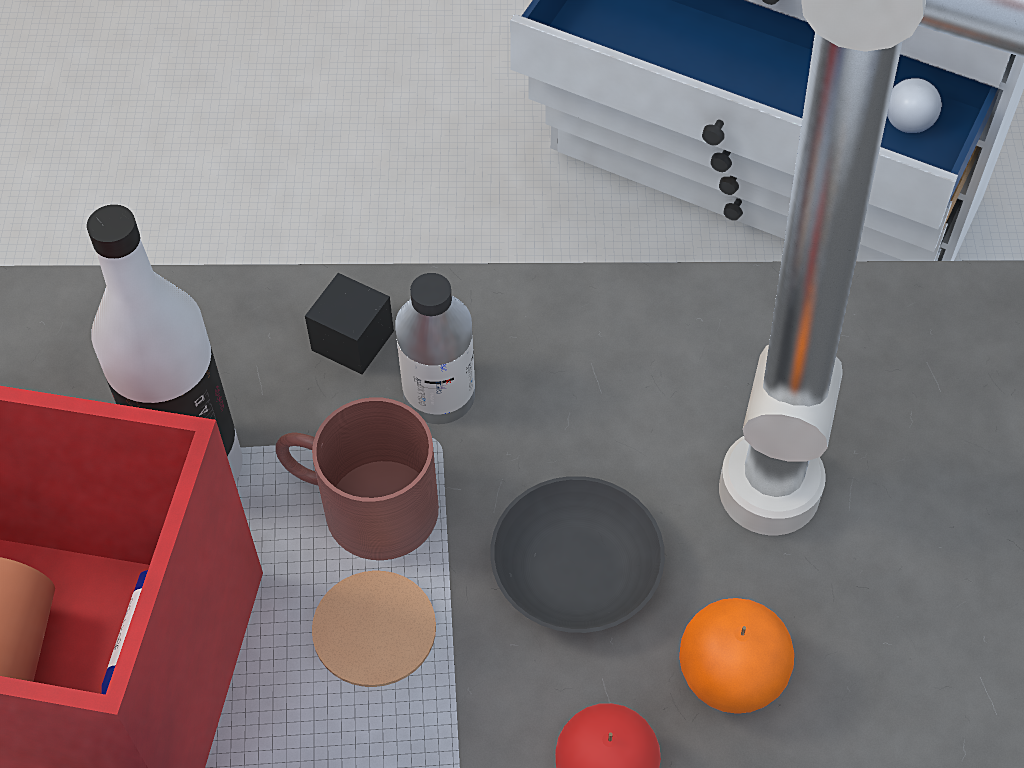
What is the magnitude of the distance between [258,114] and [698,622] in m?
1.550

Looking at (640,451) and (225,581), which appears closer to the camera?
(225,581)

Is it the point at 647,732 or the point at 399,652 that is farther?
the point at 399,652

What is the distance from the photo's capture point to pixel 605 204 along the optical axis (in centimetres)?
235.8

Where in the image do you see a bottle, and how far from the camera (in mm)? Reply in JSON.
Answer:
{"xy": [436, 351], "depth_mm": 1192}

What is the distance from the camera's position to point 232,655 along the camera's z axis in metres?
1.152

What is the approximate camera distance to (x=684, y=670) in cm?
112.0

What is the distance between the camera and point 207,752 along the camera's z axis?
1.124 m

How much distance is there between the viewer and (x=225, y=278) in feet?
4.449

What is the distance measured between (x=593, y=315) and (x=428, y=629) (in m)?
0.312

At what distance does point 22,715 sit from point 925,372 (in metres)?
0.745

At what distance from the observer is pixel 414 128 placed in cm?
244.1

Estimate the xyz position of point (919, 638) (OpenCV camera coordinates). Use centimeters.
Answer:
(29.8, 18.6, 117.5)

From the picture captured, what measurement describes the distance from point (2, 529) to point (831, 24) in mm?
735

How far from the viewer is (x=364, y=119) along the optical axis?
2.451 metres

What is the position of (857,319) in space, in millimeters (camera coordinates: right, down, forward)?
(286, -53, 1329)

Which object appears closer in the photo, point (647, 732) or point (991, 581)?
point (647, 732)

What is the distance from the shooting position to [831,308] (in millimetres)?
1002
